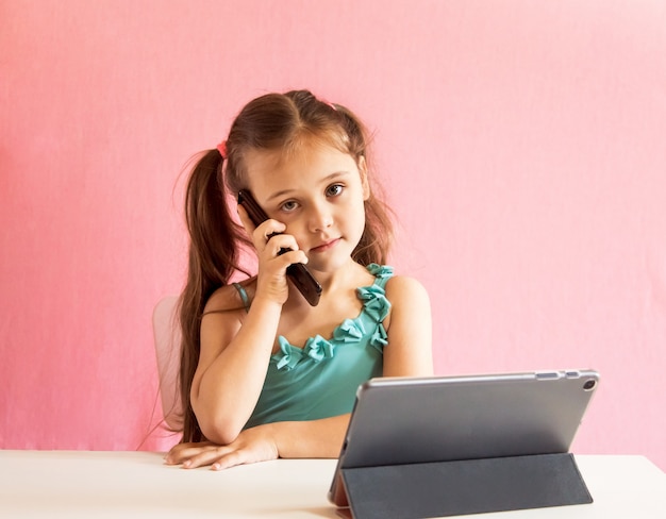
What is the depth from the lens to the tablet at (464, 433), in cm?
79.1
